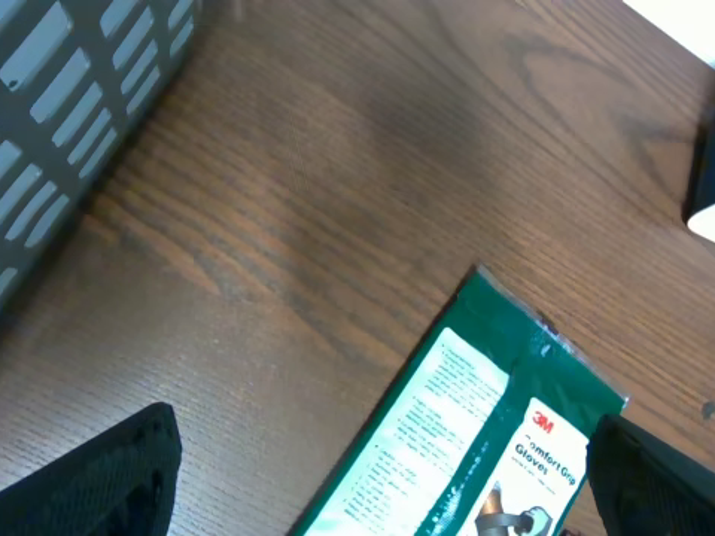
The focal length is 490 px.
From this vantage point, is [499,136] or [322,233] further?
[499,136]

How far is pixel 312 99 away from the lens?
303mm

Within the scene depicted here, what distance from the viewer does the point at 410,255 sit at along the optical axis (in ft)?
0.987

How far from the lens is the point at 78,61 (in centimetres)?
15.6

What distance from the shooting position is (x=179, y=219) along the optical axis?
27.4 cm

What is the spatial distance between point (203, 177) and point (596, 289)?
0.266m

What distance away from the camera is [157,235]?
27.1 cm

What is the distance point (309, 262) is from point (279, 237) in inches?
0.89

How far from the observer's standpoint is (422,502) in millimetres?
262

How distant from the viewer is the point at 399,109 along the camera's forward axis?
1.034ft

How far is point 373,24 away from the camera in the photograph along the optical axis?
320mm

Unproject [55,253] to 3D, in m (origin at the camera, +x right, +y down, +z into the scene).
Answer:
(-0.155, -0.007, 0.258)

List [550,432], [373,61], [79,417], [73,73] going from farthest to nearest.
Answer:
[373,61] → [550,432] → [79,417] → [73,73]

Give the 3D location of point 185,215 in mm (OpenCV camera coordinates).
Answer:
(-95, -29, 275)

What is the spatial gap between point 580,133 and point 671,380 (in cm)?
19.0

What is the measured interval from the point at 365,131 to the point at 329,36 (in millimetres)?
67

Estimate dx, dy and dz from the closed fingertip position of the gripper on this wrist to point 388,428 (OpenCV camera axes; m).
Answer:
(0.012, 0.055, 0.173)

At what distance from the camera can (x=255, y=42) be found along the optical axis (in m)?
0.301

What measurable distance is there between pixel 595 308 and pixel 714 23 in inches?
9.86

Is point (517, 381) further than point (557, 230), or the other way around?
point (557, 230)

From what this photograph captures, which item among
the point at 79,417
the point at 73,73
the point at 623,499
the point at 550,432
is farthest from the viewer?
the point at 550,432

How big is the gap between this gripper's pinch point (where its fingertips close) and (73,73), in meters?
0.148

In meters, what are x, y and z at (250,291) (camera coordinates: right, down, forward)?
(-0.059, 0.013, 0.277)

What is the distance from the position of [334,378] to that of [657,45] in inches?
14.44

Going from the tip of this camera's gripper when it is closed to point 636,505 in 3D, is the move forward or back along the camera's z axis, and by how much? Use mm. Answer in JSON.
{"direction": "back", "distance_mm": 17}

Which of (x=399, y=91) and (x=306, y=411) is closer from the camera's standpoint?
(x=306, y=411)

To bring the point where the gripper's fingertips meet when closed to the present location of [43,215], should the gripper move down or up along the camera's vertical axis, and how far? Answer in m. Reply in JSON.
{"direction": "up", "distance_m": 0.055}
